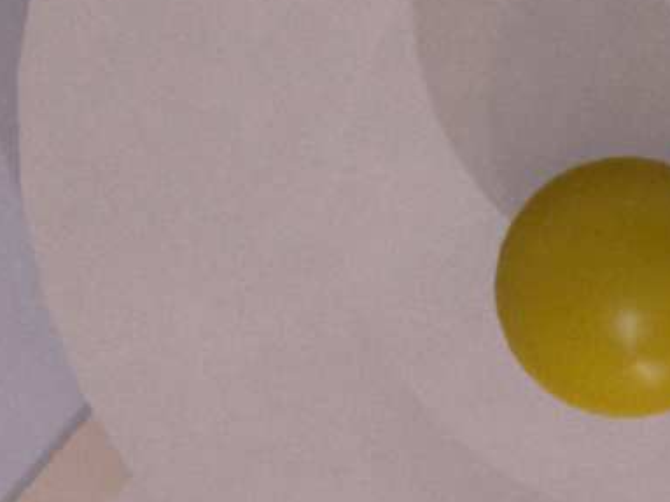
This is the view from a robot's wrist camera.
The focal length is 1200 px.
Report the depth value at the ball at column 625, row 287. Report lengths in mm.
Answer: Its depth is about 161 millimetres.
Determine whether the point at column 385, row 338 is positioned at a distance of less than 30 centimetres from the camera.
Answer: yes
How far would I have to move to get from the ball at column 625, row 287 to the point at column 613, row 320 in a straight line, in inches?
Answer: 0.2 inches or so.
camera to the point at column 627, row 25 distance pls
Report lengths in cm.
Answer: The point at column 627, row 25 sits about 18.1 centimetres away.
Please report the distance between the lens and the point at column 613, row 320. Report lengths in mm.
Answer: Depth: 162 millimetres.
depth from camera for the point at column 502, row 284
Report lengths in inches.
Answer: It's 6.9 inches away.
